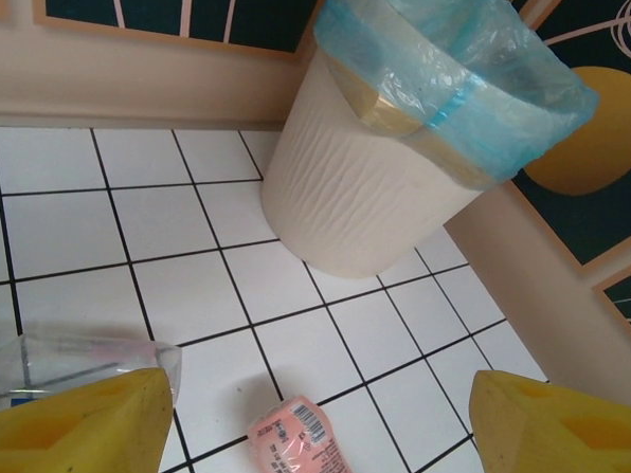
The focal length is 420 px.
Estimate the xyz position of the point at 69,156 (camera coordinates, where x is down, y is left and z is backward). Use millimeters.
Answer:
(-92, 280, -472)

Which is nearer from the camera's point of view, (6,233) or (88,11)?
(6,233)

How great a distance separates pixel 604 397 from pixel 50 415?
0.727 metres

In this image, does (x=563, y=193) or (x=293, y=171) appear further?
(x=563, y=193)

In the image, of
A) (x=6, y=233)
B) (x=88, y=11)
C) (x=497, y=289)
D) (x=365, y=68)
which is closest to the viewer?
(x=365, y=68)

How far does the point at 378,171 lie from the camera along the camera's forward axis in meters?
0.402

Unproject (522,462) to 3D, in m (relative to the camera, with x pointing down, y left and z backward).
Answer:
(0.039, -0.036, -0.072)

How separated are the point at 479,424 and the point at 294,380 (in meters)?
0.360

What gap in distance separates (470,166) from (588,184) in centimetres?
32.6

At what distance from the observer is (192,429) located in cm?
36.1

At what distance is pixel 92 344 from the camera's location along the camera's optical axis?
1.201ft

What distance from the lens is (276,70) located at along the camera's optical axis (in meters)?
0.618

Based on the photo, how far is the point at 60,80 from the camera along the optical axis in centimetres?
48.7

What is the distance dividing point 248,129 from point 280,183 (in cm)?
18.2

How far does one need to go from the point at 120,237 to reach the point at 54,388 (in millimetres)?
162

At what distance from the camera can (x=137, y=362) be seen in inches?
14.20

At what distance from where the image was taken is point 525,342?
655 millimetres

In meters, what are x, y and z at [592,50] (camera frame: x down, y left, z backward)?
(-0.253, -0.376, -0.563)

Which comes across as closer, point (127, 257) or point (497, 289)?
point (127, 257)

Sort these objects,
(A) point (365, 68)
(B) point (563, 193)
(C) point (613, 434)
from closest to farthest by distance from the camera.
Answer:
(C) point (613, 434) → (A) point (365, 68) → (B) point (563, 193)

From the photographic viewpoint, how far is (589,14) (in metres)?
0.561

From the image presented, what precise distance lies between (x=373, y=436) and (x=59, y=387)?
0.966 ft

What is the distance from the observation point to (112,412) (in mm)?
71
